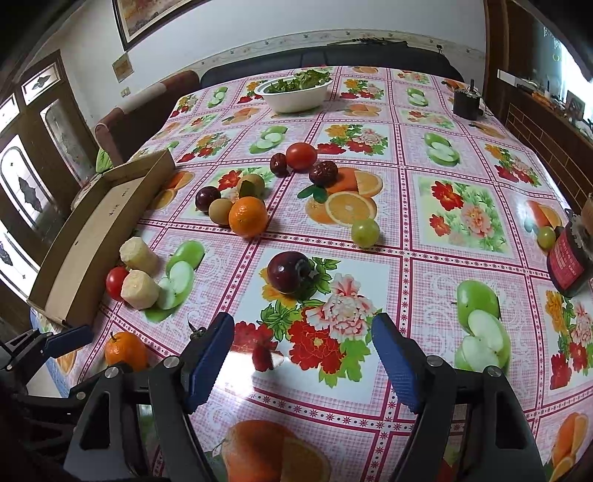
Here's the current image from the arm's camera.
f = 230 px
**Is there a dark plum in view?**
yes

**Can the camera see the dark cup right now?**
yes

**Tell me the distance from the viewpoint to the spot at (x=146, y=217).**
24.8 centimetres

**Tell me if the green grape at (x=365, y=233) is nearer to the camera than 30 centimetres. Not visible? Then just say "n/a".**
yes

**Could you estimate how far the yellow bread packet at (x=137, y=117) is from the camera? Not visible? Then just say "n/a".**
n/a

